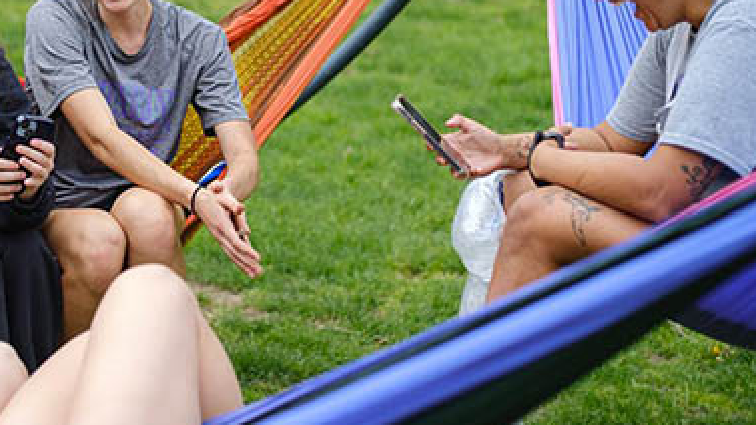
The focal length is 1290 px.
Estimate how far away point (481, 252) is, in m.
2.578
